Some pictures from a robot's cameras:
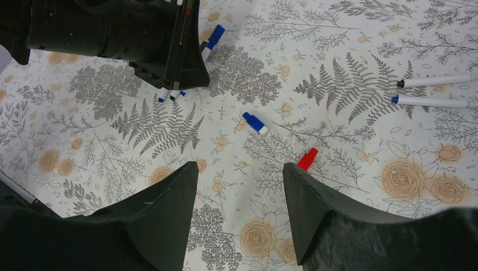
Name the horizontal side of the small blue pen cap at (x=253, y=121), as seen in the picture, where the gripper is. left
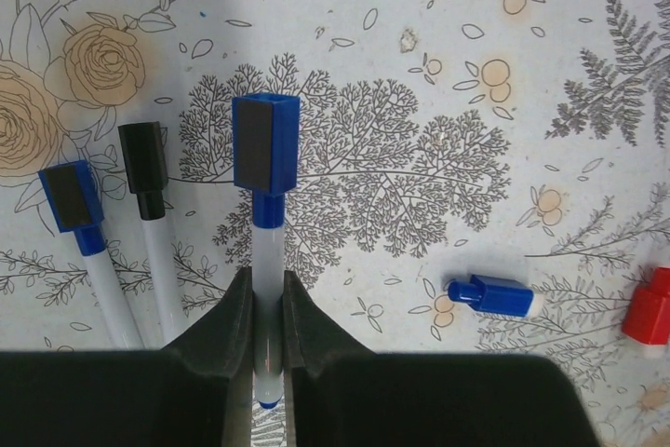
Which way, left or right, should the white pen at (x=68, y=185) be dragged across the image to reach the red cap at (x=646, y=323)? right
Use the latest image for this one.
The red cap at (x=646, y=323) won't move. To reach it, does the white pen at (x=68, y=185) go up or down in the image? down
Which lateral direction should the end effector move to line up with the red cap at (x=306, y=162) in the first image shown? right
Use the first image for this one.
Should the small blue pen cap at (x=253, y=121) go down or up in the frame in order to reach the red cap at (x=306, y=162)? down
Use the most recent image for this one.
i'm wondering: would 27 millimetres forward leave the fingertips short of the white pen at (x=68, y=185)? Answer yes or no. no
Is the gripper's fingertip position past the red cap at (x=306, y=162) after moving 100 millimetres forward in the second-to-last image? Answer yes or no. yes
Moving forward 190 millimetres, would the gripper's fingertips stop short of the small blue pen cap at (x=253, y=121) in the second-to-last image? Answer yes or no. no
